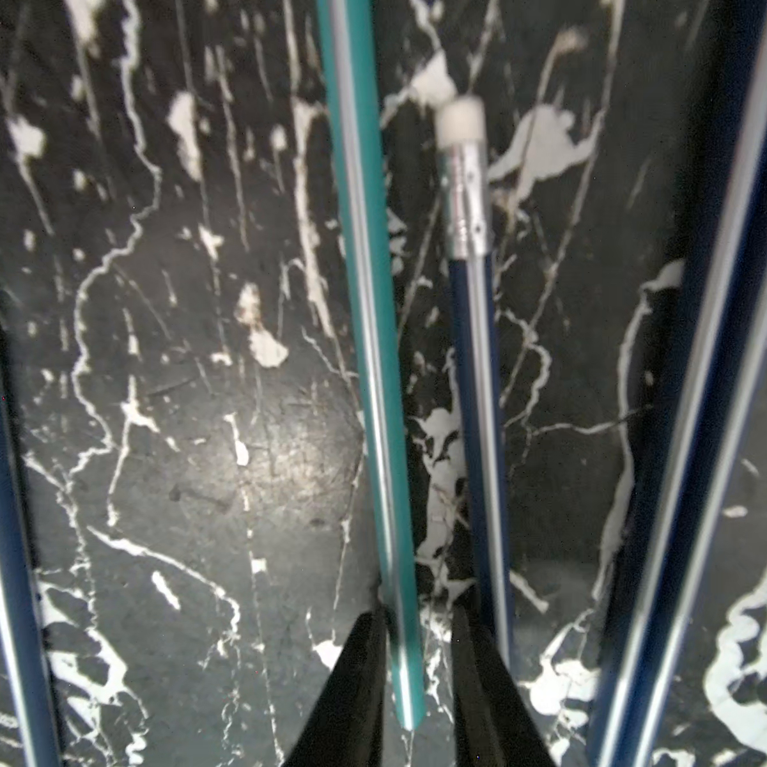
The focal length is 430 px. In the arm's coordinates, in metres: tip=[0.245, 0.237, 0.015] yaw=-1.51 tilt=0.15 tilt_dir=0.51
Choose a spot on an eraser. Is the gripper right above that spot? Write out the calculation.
Eraser: pixel (461, 124)
Going straight down, the gripper lands at: (423, 634)
Gap right in the image ≈ 0.006 m
Gap up in the image ≈ 0.093 m
Image right, in the arm's axes = (cos(yaw), sin(yaw)) = (cos(-1.51), sin(-1.51)) = (0.061, -0.998)
Image up, in the arm's axes = (-sin(yaw), cos(yaw)) = (0.998, 0.061)
Move = gap right * image right + gap up * image up = 0.006 * (0.061, -0.998) + 0.093 * (0.998, 0.061) = (0.093, 0.000) m
Target = tip + move = (0.245, 0.237) + (0.093, 0.000) = (0.338, 0.237) m
Length of the move = sqrt(0.093^2 + 0.000^2) = 0.093 m
Lined up (within 0.02 m)? 0.093 >= 0.02, so no
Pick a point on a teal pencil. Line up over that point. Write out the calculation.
Teal pencil: pixel (369, 332)
Going straight down, the gripper lands at: (423, 634)
Gap right in the image ≈ -0.009 m
Gap up in the image ≈ 0.064 m
Image right, in the arm's axes = (cos(yaw), sin(yaw)) = (cos(-1.51), sin(-1.51)) = (0.061, -0.998)
Image up, in the arm's axes = (-sin(yaw), cos(yaw)) = (0.998, 0.061)
Move = gap right * image right + gap up * image up = -0.009 * (0.061, -0.998) + 0.064 * (0.998, 0.061) = (0.063, 0.013) m
Target = tip + move = (0.245, 0.237) + (0.063, 0.013) = (0.308, 0.250) m
Length of the move = sqrt(0.063^2 + 0.013^2) = 0.064 m
Lined up before moving (within 0.02 m)? 0.064 >= 0.02, so no
